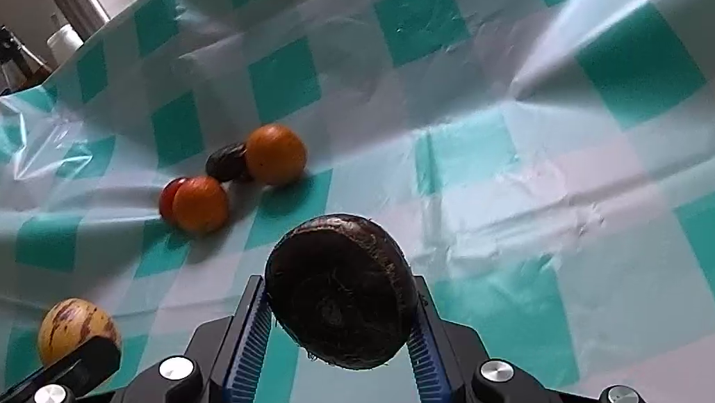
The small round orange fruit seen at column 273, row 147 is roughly 0.041 m across.
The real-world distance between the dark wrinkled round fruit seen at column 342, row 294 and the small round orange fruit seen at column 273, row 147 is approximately 0.183 m.
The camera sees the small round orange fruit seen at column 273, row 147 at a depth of 0.274 m.
